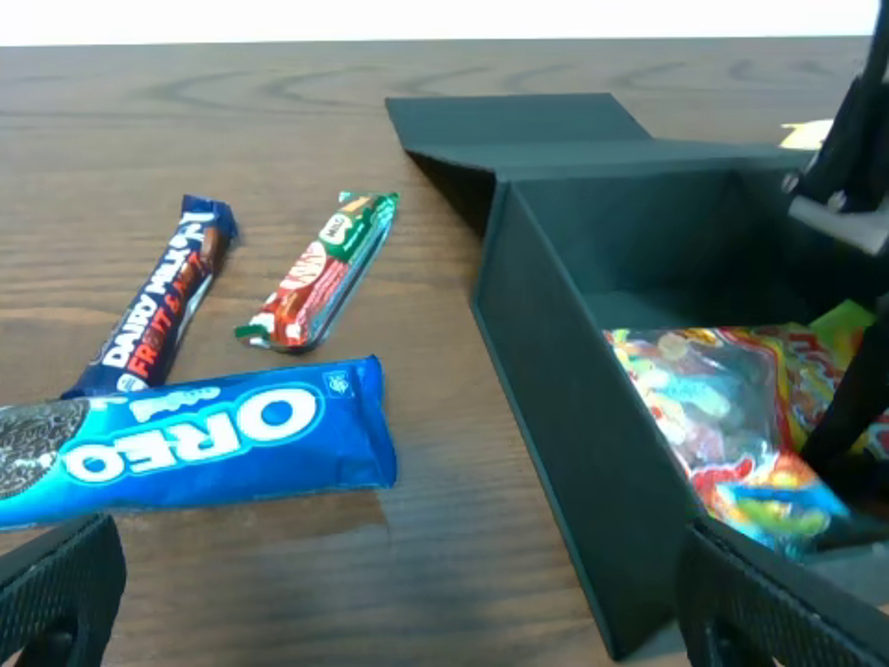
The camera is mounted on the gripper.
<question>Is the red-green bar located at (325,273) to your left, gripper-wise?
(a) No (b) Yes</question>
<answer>b</answer>
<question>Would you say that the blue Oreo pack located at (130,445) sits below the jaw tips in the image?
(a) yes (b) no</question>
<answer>b</answer>
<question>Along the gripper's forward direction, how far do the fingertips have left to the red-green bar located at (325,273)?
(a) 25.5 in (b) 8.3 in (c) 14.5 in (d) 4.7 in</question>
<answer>b</answer>
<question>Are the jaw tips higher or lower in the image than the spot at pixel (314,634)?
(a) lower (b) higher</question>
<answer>b</answer>
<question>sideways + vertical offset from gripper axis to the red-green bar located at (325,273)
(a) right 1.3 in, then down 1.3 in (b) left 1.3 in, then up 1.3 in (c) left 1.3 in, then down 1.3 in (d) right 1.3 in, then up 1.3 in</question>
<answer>c</answer>
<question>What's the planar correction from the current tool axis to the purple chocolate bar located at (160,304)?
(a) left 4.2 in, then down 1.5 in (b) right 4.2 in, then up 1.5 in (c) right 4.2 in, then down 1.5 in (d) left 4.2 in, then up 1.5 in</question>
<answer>a</answer>
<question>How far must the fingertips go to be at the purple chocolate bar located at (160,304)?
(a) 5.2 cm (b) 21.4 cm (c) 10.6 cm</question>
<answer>b</answer>
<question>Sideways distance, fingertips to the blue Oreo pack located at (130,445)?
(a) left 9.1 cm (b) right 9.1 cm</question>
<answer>a</answer>
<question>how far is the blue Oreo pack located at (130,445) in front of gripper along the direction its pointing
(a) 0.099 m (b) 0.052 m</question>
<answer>a</answer>
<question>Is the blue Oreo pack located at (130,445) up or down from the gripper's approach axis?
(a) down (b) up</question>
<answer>a</answer>
